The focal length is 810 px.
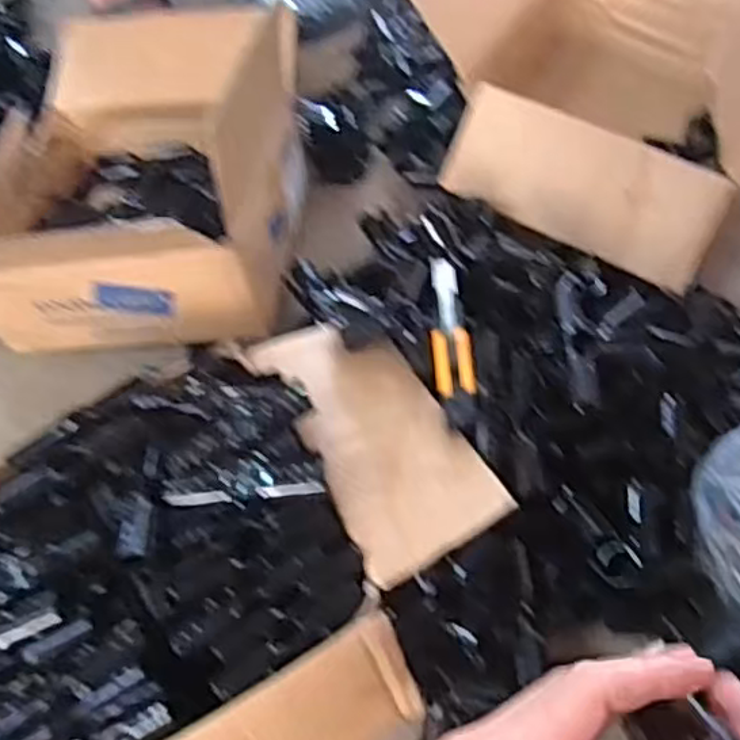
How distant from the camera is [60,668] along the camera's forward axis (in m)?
0.643

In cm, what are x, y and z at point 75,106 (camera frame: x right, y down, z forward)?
(-37.6, -34.4, 107.0)

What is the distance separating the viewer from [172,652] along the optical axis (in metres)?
0.649

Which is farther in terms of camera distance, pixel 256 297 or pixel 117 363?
pixel 117 363

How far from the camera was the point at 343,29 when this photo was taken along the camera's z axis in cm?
121.6

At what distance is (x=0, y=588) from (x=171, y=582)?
12.3 centimetres

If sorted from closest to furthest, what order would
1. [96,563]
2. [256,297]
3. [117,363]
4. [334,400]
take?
[96,563], [334,400], [256,297], [117,363]

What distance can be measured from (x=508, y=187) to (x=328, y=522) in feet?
1.533

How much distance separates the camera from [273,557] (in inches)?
26.13

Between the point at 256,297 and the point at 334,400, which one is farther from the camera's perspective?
the point at 256,297

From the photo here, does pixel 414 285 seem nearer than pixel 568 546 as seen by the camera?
No

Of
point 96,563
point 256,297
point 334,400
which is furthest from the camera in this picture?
point 256,297

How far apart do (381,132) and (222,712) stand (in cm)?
74.0

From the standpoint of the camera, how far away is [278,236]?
913mm

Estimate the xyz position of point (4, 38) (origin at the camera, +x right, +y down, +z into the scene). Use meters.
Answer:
(-0.557, -0.516, 1.282)

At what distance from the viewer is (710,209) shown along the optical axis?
2.796ft

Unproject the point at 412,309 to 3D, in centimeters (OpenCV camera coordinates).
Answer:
(4.6, -6.1, 79.1)

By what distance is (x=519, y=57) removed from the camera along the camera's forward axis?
46.51 inches

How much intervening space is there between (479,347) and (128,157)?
0.618 meters

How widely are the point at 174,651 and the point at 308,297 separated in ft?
1.308

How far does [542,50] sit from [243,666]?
0.945m

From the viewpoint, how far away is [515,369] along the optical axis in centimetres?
76.7

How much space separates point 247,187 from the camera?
0.825 metres
